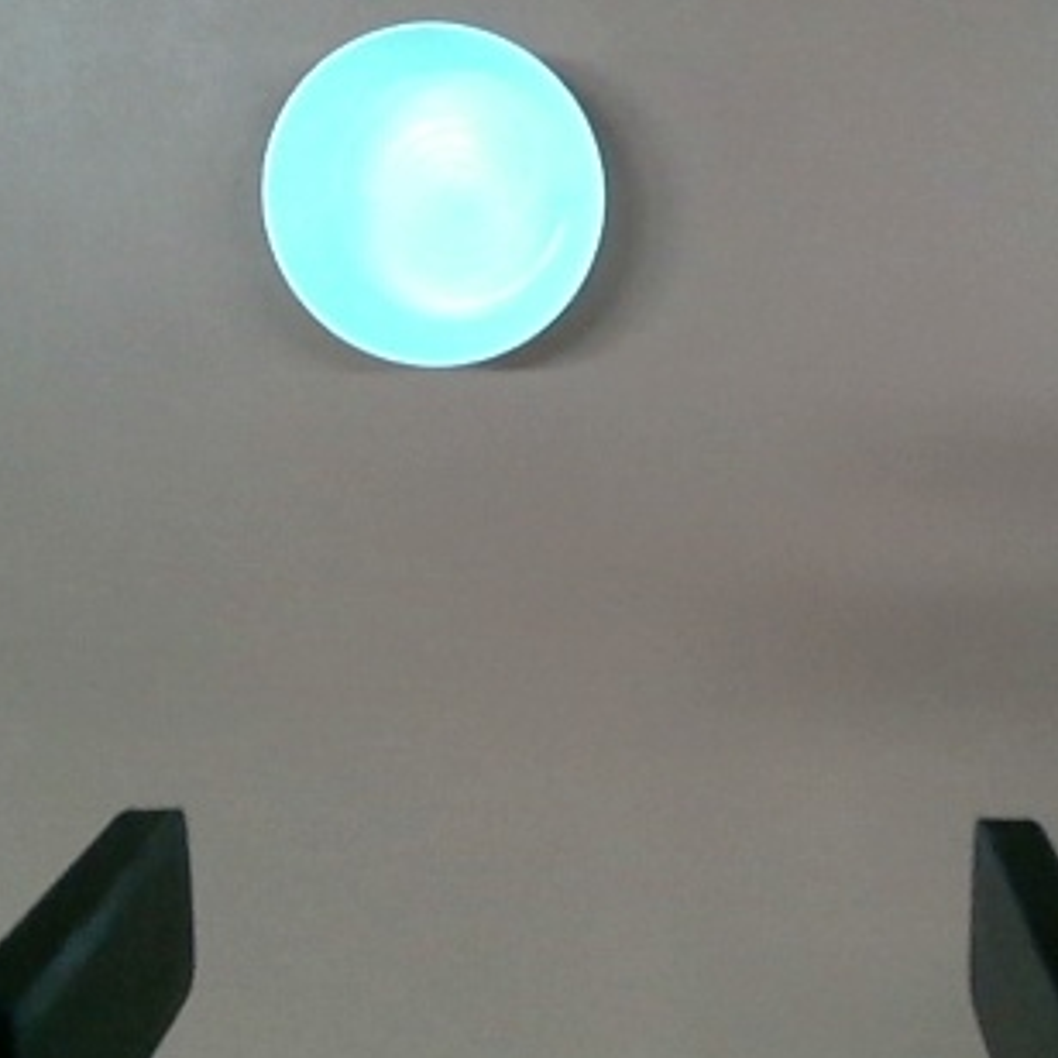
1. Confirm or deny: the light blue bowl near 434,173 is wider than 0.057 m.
Yes
